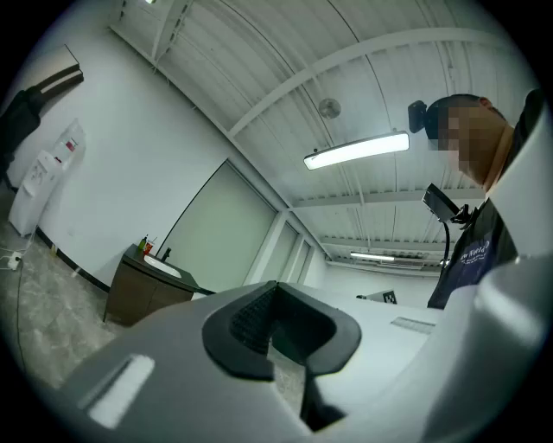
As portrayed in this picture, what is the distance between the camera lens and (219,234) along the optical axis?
197.5 cm

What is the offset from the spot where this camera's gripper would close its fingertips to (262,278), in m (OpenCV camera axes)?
(-0.273, 1.206, 2.520)

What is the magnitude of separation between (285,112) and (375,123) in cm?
107.3

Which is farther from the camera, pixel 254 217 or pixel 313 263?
pixel 313 263

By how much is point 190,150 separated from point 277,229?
211.9cm

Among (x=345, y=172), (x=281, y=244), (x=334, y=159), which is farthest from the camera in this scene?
(x=281, y=244)

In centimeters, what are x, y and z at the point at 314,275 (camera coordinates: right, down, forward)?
(126.3, 182.0, 391.0)

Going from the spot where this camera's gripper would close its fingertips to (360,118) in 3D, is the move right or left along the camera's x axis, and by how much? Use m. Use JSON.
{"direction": "right", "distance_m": 0.943}

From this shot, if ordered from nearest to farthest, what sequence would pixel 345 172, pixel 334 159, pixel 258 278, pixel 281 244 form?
pixel 334 159 < pixel 345 172 < pixel 258 278 < pixel 281 244

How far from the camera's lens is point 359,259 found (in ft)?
13.384

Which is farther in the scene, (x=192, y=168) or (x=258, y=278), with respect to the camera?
(x=258, y=278)

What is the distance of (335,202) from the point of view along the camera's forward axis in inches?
88.23

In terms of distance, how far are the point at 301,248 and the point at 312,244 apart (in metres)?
0.392

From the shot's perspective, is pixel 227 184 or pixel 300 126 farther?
pixel 227 184

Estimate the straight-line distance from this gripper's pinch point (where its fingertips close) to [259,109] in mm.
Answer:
1815

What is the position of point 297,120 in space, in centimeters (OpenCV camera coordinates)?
(29.3, -125.3, 142.5)

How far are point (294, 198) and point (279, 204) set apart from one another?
371 millimetres

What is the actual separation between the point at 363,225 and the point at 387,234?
2.287 ft

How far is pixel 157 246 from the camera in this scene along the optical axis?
1.227 m

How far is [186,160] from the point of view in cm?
147.9

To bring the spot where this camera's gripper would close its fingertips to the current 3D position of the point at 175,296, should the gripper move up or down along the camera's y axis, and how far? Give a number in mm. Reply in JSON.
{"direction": "down", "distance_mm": 684}

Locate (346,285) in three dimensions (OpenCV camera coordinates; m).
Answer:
(2.500, 2.324, 3.906)

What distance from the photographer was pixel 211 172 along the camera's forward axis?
175.8cm

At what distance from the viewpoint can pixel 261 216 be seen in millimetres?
2656

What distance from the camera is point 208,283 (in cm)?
178.7

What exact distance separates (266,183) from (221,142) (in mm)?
1107

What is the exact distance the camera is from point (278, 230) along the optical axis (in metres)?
2.797
